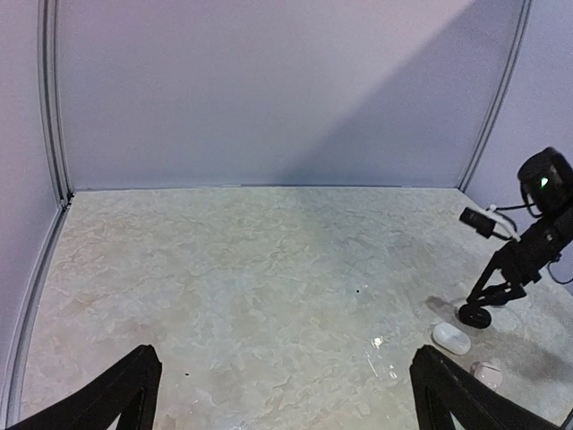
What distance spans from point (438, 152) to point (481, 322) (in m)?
0.58

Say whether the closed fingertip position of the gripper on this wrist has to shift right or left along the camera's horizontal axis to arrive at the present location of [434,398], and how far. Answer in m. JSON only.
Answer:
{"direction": "right", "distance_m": 0.049}

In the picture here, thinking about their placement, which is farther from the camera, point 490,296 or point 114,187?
point 114,187

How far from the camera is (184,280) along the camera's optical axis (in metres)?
0.42

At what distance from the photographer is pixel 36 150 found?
0.41 meters

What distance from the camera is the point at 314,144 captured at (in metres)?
0.69

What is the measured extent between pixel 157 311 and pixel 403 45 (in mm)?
727

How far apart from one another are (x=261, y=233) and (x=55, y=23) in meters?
0.55

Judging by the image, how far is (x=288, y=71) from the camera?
57.3 cm

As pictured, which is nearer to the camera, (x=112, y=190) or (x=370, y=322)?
(x=370, y=322)

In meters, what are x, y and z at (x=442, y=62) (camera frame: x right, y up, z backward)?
(0.416, 0.389, -0.661)

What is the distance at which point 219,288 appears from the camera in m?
0.42

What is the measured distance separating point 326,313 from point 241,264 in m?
0.15

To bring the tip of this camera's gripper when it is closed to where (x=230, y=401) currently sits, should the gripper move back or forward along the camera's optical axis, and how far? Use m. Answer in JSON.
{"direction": "forward", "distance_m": 0.193}

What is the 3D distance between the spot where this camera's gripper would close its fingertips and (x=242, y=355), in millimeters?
279

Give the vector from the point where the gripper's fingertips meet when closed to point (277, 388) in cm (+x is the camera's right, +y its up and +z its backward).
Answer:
(-0.7, -15.1, -21.7)

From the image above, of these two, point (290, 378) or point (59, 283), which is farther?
point (59, 283)

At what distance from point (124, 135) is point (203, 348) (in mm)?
434

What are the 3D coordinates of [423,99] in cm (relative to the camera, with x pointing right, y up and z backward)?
(36.7, 29.2, -71.3)

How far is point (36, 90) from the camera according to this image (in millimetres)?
388

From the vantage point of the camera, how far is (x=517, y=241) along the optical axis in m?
0.31

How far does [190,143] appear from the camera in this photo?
1.955ft

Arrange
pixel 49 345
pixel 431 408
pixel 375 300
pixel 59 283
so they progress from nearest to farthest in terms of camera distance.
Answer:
pixel 431 408, pixel 49 345, pixel 59 283, pixel 375 300

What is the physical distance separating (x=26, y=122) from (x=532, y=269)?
774 millimetres

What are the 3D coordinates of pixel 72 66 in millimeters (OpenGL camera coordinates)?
(-387, 264, -424)

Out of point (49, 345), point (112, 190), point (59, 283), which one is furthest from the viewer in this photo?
point (112, 190)

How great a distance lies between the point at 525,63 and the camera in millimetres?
670
